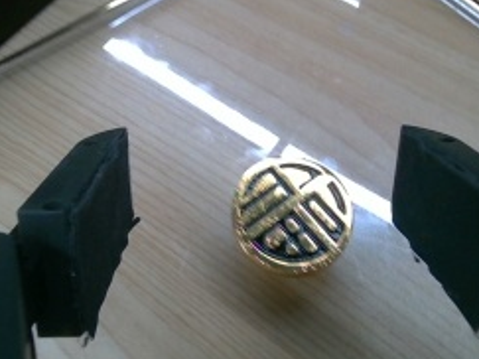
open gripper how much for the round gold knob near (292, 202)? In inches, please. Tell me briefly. roughly 1.3 inches
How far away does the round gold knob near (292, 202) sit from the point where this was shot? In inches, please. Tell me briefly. About 5.0 inches.
